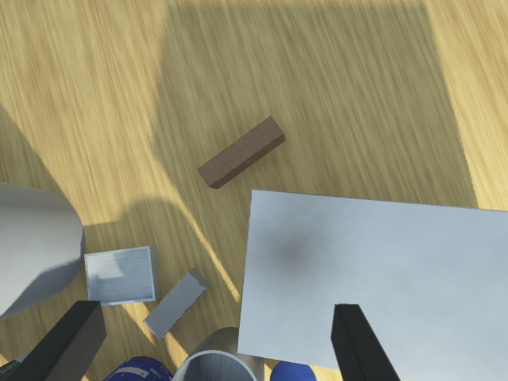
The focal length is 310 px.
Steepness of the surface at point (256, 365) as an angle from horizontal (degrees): 87°
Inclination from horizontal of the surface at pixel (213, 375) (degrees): 0°
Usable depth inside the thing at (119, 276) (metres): 0.012 m
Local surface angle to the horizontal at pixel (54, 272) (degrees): 86°
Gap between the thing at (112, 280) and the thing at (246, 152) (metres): 0.087 m
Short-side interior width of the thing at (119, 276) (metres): 0.049 m
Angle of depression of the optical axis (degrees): 81°
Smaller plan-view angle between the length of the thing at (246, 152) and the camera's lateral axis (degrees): 35°
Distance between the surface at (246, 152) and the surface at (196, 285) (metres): 0.134 m
